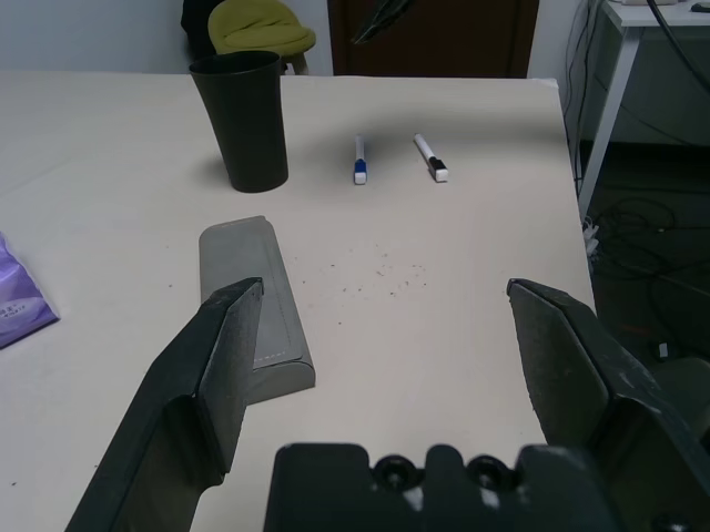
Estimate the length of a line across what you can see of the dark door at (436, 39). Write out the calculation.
Actual span ≈ 92.7 cm
Endpoints: (332, 39), (531, 39)
Apparent span = 531 − 332 = 199 px
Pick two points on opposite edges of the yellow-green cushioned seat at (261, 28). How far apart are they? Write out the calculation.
Actual span ≈ 37.4 cm
Endpoints: (210, 28), (310, 28)
Apparent span = 310 − 210 = 100 px
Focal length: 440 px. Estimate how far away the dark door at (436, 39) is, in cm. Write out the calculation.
Distance from the camera = focal length × actual span ÷ apparent span = 440 × 92.7 ÷ 199 = 205.0 cm
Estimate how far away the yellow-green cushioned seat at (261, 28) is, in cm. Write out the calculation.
Distance from the camera = focal length × actual span ÷ apparent span = 440 × 37.4 ÷ 100 = 164.6 cm
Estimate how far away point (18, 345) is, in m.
0.29
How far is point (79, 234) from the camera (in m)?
0.39
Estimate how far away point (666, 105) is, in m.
1.85
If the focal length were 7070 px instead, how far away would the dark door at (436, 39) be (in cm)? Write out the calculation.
Distance from the camera = focal length × actual span ÷ apparent span = 7070 × 92.7 ÷ 199 = 3293.4 cm
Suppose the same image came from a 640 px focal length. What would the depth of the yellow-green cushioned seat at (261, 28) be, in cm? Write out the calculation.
Distance from the camera = focal length × actual span ÷ apparent span = 640 × 37.4 ÷ 100 = 239.4 cm
